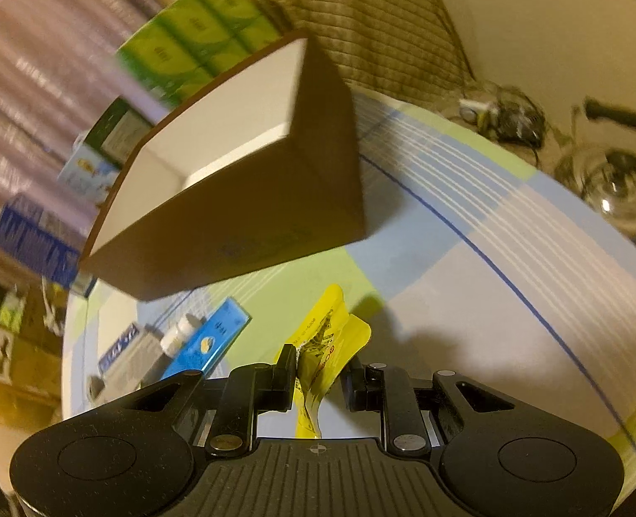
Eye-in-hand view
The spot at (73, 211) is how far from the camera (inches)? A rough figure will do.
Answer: About 51 inches
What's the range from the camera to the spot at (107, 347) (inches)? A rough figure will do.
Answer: About 17 inches
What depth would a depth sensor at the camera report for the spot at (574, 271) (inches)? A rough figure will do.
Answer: About 6 inches
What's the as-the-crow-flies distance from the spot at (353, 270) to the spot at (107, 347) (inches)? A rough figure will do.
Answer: About 17 inches
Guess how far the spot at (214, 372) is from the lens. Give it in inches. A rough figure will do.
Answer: About 11 inches
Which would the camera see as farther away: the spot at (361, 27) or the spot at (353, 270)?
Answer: The spot at (361, 27)
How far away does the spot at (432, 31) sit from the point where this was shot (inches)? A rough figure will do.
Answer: About 25 inches
